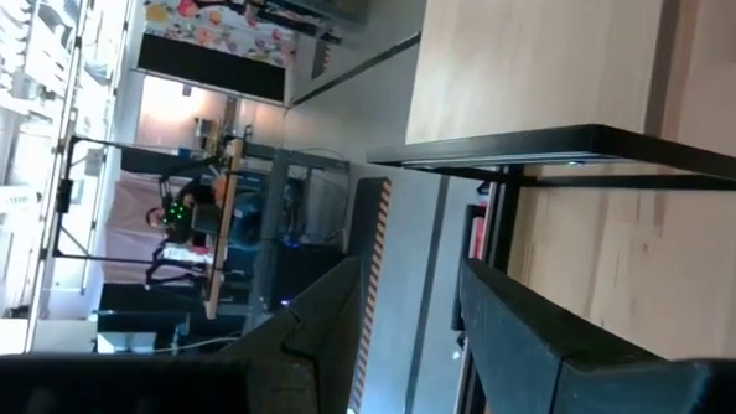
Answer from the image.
**Question:** I'd like the distance from the camera to the surface at (73, 229).
**Answer:** around 10.9 feet

**Question:** Identify whichever of the surface at (3, 97) and the surface at (549, 132) lies farther from the camera.
**Answer:** the surface at (3, 97)

**Question:** What's the camera depth reading for the surface at (17, 87)?
**Answer:** around 10.5 feet

**Question:** How much distance separates the camera from the surface at (70, 135)?
**Answer:** around 11.4 feet

**Question:** From the camera, how far is the surface at (3, 295)?
**Answer:** around 10.7 feet

**Question:** Depth of the surface at (265, 17) from the viewer?
**Answer:** around 11.7 feet

